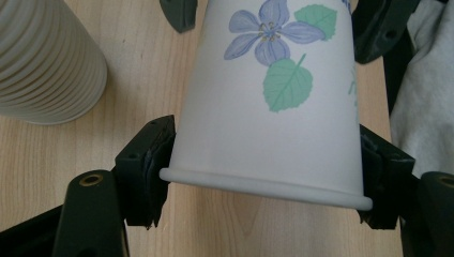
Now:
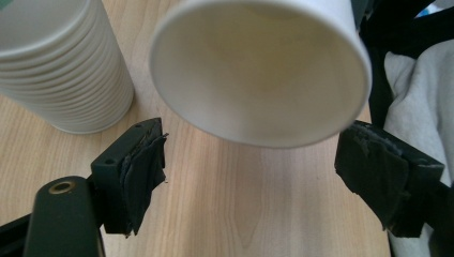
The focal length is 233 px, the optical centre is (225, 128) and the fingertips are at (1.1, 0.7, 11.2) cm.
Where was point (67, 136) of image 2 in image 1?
[36, 128]
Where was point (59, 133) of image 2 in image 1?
[26, 126]
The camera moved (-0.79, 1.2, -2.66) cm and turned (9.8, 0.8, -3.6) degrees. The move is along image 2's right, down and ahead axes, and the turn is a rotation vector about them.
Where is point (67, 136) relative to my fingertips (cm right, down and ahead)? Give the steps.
Match in image 1: (36, 128)
Lens distortion: small
With the camera's turn undone = (36, 128) rotated by (-9.8, -0.8, 3.6) degrees = (28, 156)
Shift in x = 28 - 67 = -39 px
Pixels from centre = 28 - 225 = -197 px
Depth = (focal length * move right - pixels from centre * move ahead) / shift = (233 * (-0.79) - (-197) * (-2.66)) / (-39) = (-184.07 - 524.02) / (-39) = -708.09 / (-39) = 18.2 cm
Right of the camera ~ -12.5 cm
Down from the camera ~ 0.7 cm
Offset = (right, down, depth) - fingertips = (-12.5, 0.7, 18.2) - (1.1, 0.7, 11.2) = (-13.6, 0.0, 7.0) cm
Between the fingers? no
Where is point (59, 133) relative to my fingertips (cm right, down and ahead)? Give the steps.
Match in image 1: (26, 126)
Lens distortion: small
With the camera's turn undone = (26, 126) rotated by (-9.8, -0.8, 3.6) degrees = (18, 153)
Shift in x = 18 - 59 = -41 px
Pixels from centre = 18 - 225 = -207 px
Depth = (focal length * move right - pixels from centre * move ahead) / shift = (233 * (-0.79) - (-207) * (-2.66)) / (-41) = (-184.07 - 550.62) / (-41) = -734.69 / (-41) = 17.9 cm
Right of the camera ~ -13.0 cm
Down from the camera ~ 0.4 cm
Offset = (right, down, depth) - fingertips = (-13.0, 0.4, 17.9) - (1.1, 0.7, 11.2) = (-14.1, -0.3, 6.7) cm
Between the fingers? no
